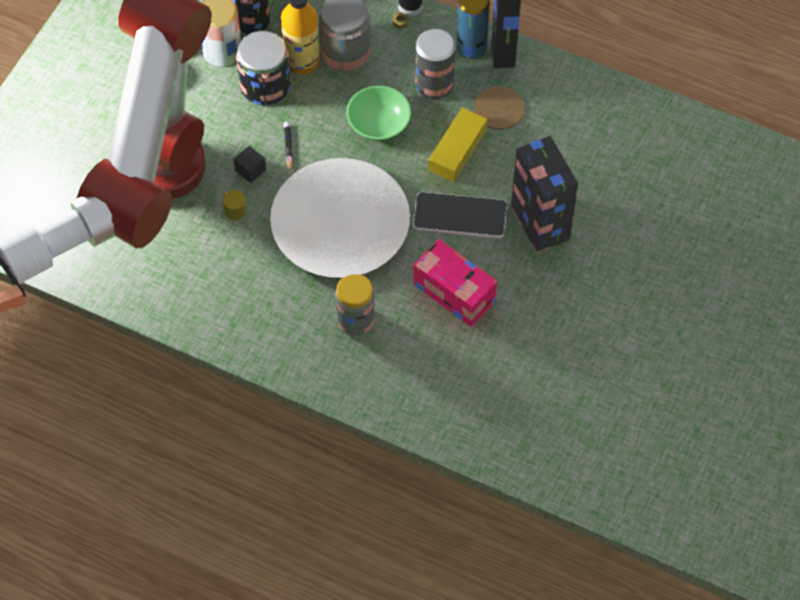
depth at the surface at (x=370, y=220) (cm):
331
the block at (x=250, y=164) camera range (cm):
333
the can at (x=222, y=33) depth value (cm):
338
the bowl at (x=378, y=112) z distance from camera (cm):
342
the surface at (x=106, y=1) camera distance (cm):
354
